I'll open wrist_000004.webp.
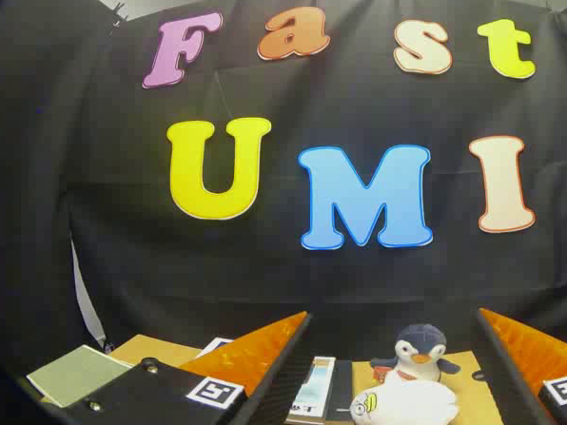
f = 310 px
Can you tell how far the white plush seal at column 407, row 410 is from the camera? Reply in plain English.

Roughly 38.5 cm.

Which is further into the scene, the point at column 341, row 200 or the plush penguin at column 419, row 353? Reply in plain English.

The point at column 341, row 200 is the more distant one.

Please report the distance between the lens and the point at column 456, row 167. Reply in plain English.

About 72.4 cm.

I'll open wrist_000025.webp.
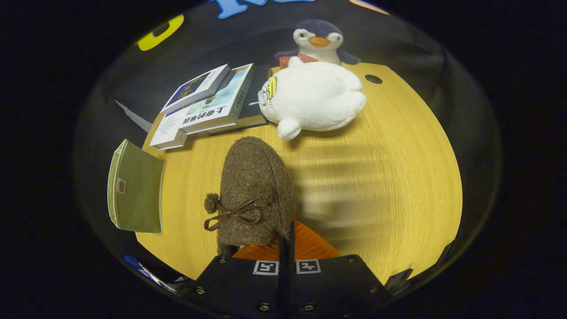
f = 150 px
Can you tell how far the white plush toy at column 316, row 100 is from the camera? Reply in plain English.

Close to 18.6 cm.

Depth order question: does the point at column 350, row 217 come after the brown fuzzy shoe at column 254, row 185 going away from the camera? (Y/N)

Y

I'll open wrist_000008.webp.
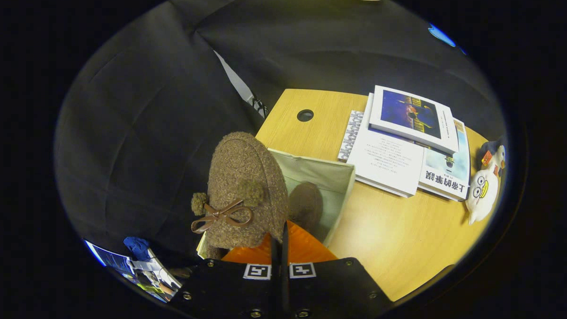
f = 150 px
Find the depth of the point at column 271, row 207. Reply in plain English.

Around 11.3 cm.

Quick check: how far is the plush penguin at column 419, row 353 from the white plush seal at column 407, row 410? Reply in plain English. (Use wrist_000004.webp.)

The distance is about 12.7 cm.

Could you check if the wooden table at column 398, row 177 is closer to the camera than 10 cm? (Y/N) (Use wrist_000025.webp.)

N

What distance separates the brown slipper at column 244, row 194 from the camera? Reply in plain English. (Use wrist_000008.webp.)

The brown slipper at column 244, row 194 sits about 11.1 cm away.

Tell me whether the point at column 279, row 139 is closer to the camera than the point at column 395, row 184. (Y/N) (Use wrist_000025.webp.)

N

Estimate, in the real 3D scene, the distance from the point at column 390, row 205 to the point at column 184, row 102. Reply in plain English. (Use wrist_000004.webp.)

Approximately 73.6 cm.

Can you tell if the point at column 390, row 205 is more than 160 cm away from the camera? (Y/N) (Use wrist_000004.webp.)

N

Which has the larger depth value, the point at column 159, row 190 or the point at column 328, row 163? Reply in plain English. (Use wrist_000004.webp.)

I think the point at column 159, row 190.

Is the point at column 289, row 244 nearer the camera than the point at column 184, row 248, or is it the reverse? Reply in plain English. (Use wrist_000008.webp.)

The point at column 289, row 244 is nearer.

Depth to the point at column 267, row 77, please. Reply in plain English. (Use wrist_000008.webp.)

I'd say 64.5 cm.

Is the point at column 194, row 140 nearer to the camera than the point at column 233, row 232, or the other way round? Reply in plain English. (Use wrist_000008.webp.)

The point at column 233, row 232, I think.

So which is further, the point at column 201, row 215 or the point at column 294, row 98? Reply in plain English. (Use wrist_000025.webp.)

The point at column 201, row 215 lies farther out.

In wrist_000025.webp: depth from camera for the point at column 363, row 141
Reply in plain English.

About 25.1 cm from the camera.

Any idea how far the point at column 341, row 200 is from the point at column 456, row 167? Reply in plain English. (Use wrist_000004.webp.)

My estimate is 33.0 cm.

